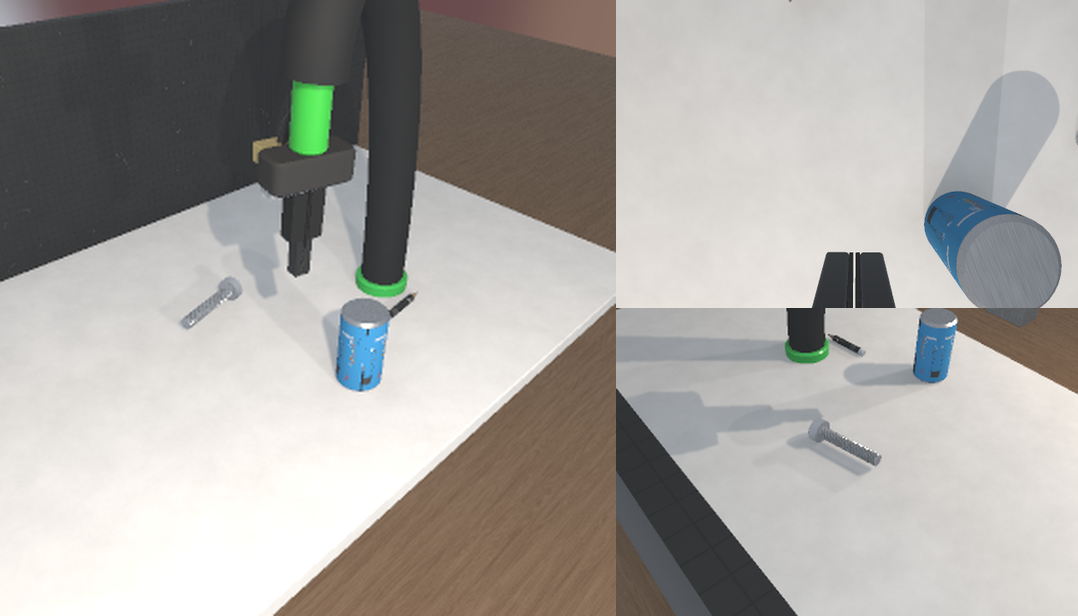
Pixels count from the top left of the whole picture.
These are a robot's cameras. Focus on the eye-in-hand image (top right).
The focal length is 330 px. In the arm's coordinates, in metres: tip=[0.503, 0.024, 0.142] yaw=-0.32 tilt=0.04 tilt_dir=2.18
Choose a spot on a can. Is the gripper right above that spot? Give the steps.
Can: at (993, 251)
Going straight down, the gripper lands at: (861, 196)
Offset right in the image ≈ 0.084 m
Offset up in the image ≈ -0.015 m
Image right, in the arm's axes = (cos(yaw), sin(yaw)) = (cos(-0.32), sin(-0.32)) = (0.949, -0.315)
Image up, in the arm's axes = (-sin(yaw), cos(yaw)) = (0.315, 0.949)
Move = offset right · image right + offset up · image up = 0.084 · (0.949, -0.315) + (-0.015) · (0.315, 0.949) = (0.075, -0.041) m
New position = tip + move = (0.503, 0.024) + (0.075, -0.041) = (0.578, -0.017) m
Distance to move = √(0.075² + (-0.041)²) = 0.085 m
Lined up (within 0.02 m)? 0.085 ≥ 0.02, so no
